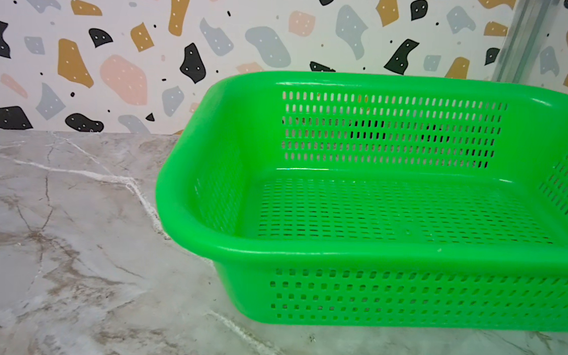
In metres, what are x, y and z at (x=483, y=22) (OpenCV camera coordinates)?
(0.247, -0.177, 0.433)

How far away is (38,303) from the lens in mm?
240

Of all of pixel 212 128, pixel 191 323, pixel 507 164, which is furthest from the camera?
pixel 507 164

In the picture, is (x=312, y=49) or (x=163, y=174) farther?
(x=312, y=49)

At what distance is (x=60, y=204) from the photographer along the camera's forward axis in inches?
13.29

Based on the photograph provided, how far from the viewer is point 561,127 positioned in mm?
334

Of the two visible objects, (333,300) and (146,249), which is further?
(146,249)

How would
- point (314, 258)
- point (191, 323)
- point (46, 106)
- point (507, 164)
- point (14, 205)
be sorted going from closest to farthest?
point (314, 258) → point (191, 323) → point (14, 205) → point (507, 164) → point (46, 106)

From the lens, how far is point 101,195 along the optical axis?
352 mm

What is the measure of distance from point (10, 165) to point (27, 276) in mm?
188

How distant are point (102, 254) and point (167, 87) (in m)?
0.254

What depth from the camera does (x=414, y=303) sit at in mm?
193

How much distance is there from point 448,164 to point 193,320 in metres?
0.309

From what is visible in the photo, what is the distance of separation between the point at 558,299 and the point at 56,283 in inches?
13.24

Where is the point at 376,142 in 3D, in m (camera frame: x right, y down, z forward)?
(0.102, -0.035, 0.377)

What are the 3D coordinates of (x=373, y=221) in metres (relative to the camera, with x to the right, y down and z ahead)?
(0.085, 0.040, 0.315)

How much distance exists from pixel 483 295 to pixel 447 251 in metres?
0.063

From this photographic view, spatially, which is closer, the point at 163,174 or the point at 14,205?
the point at 163,174

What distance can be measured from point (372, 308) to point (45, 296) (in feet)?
0.754

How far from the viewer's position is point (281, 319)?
214 mm

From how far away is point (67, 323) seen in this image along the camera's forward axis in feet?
0.744

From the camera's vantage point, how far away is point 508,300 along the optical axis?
18.6 centimetres

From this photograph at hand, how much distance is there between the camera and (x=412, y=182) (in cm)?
37.6
